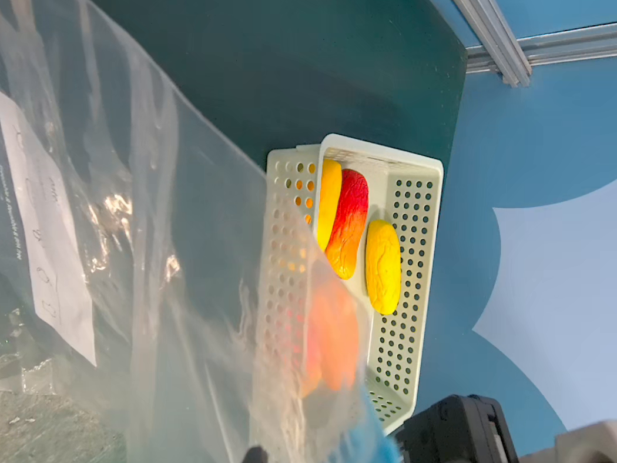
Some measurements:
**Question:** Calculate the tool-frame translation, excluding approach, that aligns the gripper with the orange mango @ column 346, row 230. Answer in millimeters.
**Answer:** 40 millimeters right / 112 millimeters down

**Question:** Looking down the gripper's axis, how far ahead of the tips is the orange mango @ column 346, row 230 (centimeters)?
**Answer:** Around 32.3 centimeters

